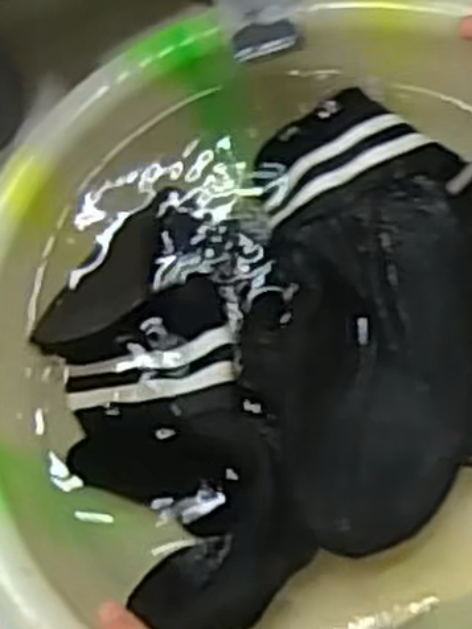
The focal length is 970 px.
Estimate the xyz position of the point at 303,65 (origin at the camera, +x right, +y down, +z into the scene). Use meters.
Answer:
(0.040, -0.146, 0.566)

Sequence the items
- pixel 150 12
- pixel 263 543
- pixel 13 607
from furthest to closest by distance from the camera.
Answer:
pixel 150 12 > pixel 263 543 > pixel 13 607

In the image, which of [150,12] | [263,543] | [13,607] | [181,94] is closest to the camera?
[13,607]

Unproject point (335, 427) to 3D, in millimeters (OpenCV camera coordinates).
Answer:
(49, 55, 515)

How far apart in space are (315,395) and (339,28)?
208 mm

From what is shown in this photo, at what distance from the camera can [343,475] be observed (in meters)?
0.51

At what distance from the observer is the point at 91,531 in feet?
1.75

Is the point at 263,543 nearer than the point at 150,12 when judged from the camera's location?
Yes

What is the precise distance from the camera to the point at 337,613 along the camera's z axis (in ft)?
1.75

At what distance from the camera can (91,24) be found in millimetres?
678

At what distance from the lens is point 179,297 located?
0.54 meters

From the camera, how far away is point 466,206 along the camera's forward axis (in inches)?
22.59

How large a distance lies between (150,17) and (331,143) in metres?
0.21

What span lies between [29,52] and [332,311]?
305 millimetres

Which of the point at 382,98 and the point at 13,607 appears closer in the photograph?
the point at 13,607

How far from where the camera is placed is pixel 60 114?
0.55 m

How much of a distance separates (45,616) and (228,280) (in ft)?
0.63

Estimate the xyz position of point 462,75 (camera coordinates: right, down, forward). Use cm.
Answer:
(12.8, -13.5, 55.2)

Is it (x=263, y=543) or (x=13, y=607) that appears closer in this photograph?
(x=13, y=607)

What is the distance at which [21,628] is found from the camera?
17.37 inches

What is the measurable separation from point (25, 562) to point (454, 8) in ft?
1.18

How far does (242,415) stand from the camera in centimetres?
52.6

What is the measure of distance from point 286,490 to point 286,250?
0.407ft
